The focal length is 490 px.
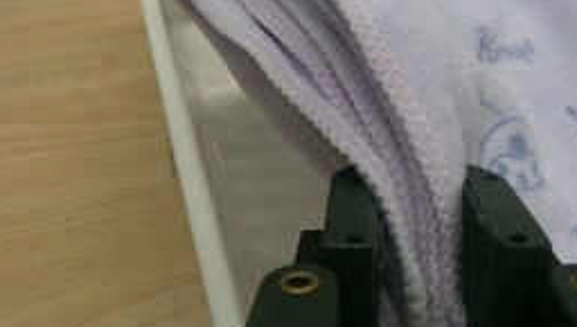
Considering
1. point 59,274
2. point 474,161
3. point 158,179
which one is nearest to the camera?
point 474,161

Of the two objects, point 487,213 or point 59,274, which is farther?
point 59,274

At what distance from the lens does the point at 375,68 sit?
9.2 cm

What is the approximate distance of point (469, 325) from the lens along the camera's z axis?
8.4 centimetres

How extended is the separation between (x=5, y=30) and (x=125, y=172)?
121 mm

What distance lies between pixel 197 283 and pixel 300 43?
119 millimetres

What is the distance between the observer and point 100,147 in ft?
0.758

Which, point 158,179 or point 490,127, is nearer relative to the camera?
point 490,127

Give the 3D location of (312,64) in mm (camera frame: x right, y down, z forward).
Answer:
(5, -20, 100)

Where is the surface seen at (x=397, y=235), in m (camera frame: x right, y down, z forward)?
(0.021, 0.014, 0.090)

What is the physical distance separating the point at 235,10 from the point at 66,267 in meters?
0.134

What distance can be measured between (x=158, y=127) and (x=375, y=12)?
0.523ft

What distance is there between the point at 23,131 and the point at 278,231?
4.97 inches

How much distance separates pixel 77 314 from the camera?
0.185 m

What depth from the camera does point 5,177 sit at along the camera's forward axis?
22.3cm

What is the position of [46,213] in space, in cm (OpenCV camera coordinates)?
(-9.6, 2.0, 21.1)

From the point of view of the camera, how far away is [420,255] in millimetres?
91

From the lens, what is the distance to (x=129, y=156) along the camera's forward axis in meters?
0.227

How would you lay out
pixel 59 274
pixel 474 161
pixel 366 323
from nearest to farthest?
pixel 366 323 → pixel 474 161 → pixel 59 274

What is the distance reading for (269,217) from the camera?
20.5 cm

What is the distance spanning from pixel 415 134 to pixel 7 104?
22.1cm

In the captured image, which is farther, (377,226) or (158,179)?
(158,179)

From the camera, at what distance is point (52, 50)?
27.0cm
